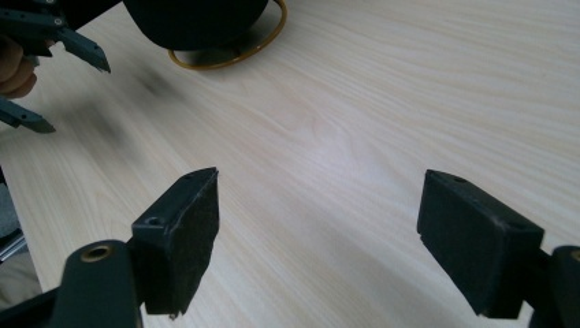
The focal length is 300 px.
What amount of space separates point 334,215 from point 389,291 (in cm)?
6.0

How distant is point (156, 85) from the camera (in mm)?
354

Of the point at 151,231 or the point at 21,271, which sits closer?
the point at 151,231

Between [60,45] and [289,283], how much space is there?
0.549m

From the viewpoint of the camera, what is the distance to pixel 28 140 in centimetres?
35.6

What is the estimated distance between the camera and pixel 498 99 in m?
0.232

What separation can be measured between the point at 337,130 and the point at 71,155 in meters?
0.286

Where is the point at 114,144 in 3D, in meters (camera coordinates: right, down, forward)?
(-0.186, -0.021, 0.313)

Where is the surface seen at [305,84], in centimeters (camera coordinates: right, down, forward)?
(1.6, -7.8, 29.2)

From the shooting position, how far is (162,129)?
1.010 feet

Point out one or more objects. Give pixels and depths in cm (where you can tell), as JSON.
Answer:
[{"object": "thin yellow ring", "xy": [235, 56]}, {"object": "cap", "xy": [194, 21], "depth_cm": 28.3}]

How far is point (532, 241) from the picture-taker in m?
0.064

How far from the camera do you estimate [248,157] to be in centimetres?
25.9

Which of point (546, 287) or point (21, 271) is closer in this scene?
point (546, 287)

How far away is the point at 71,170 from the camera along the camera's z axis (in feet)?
1.008

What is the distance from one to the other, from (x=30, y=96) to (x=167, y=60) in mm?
214

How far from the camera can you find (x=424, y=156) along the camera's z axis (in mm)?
220
